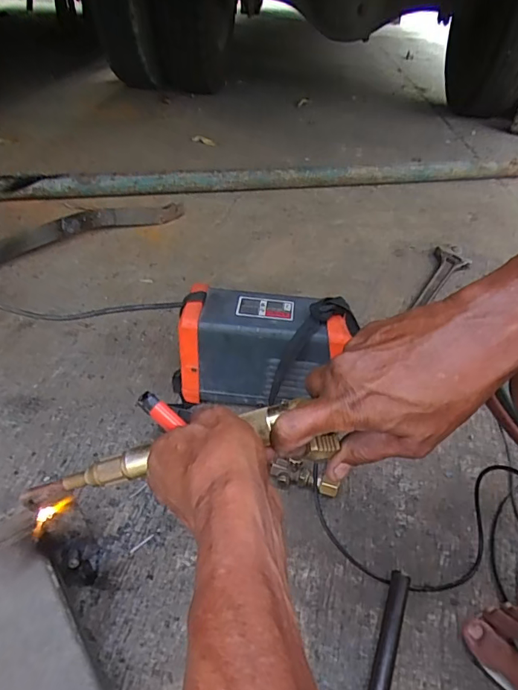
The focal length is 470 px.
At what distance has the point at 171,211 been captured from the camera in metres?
1.215

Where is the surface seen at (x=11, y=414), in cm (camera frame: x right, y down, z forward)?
(-37.2, 10.4, 70.6)

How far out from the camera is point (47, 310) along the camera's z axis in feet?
2.919

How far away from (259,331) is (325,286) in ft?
1.481

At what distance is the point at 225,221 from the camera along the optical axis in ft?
4.099

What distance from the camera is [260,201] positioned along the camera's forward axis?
1376 mm

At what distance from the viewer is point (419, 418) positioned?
28.3cm

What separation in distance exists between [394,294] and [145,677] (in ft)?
2.703

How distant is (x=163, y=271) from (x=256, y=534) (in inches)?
34.63

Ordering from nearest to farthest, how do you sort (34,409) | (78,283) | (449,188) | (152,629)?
(152,629) → (34,409) → (78,283) → (449,188)

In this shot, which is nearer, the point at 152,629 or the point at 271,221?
the point at 152,629

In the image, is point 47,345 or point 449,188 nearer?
point 47,345

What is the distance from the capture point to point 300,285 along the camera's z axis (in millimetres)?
1052

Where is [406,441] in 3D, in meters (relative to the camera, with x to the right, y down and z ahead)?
(0.092, 0.060, 0.295)

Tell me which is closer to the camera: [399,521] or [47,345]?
[399,521]

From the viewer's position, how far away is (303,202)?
138.7cm

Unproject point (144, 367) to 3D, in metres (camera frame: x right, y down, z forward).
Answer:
(-0.196, 0.039, 0.807)

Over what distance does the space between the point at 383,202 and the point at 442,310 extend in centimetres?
126.9

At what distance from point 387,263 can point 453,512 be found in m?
0.669

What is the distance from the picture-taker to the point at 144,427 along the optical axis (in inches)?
27.99

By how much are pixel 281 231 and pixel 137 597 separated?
0.919 meters

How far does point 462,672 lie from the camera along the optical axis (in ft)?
1.612

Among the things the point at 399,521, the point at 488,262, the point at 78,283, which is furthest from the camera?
the point at 488,262
